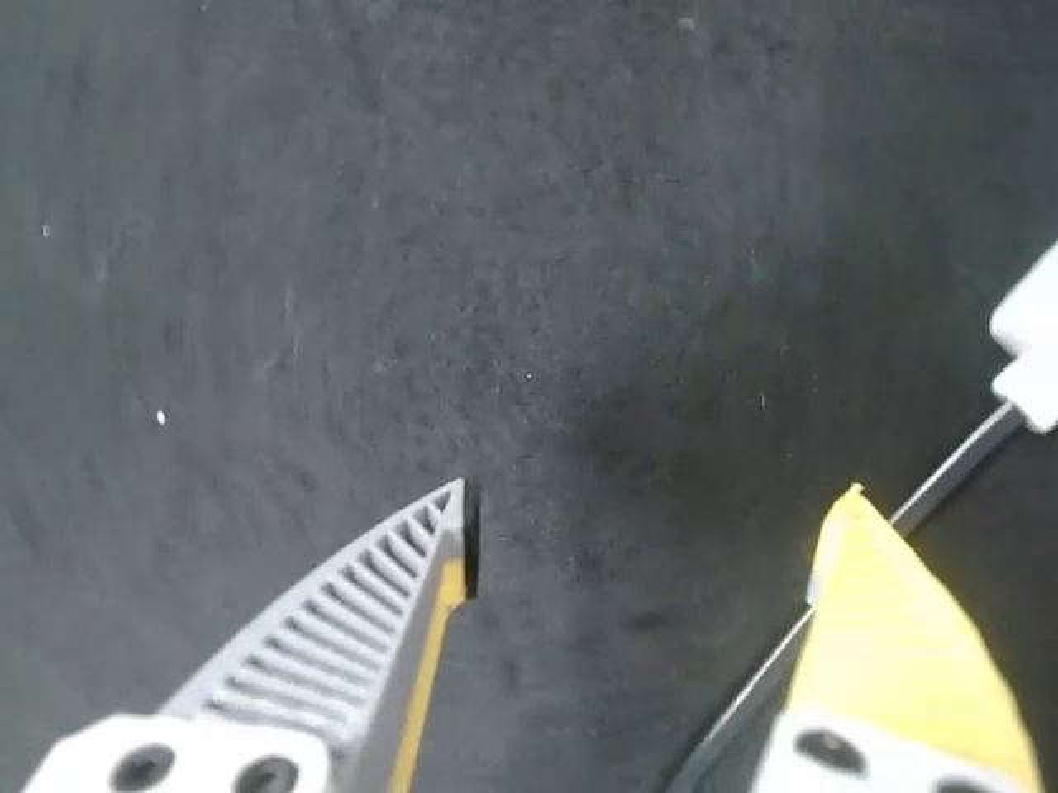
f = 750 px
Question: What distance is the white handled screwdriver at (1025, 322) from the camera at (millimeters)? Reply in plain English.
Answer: The camera sees the white handled screwdriver at (1025, 322) at a depth of 132 millimeters.

